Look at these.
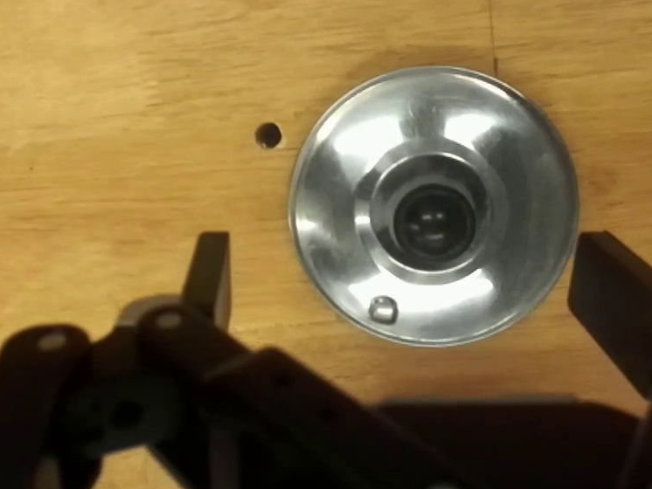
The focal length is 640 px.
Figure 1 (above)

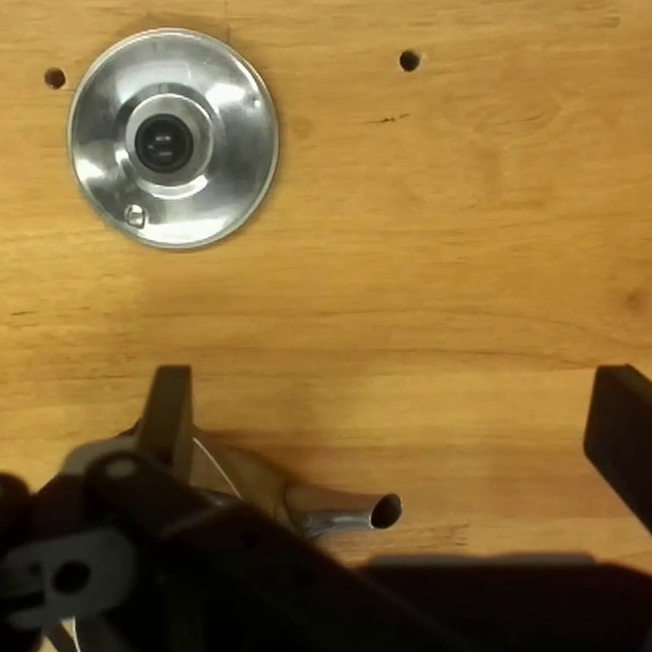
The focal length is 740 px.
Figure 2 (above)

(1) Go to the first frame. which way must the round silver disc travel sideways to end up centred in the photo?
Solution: left
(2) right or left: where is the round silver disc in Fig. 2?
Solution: left
